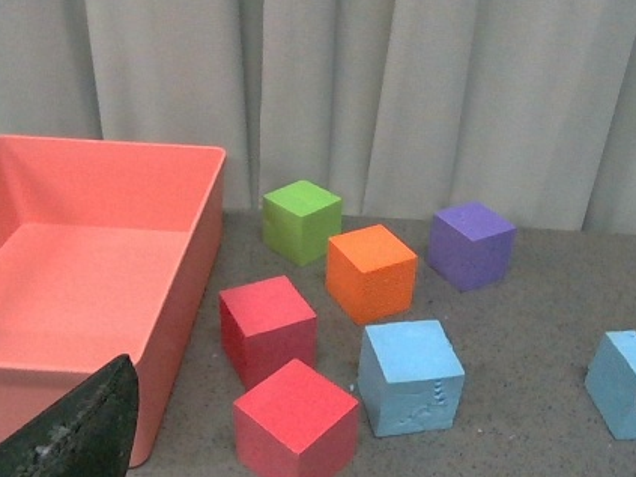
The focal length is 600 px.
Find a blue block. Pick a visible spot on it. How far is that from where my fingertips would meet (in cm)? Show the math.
Where the fingertips would meet: pixel (380, 395), depth ≈ 10.2 cm
Blue block: pixel (411, 376), depth ≈ 41.7 cm
Ahead = object depth − fingertip depth = 41.7 − 10.2 = 31.5 cm
Right of the fingertips ≈ 4.9 cm
Down from the fingertips ≈ 5.3 cm
Total distance = √(ahead² + right² + down²) = √(31.5² + 4.9² + 5.3²) = 32.3 cm
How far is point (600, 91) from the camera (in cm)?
62.9
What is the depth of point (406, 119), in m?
0.64
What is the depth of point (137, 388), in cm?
10.2
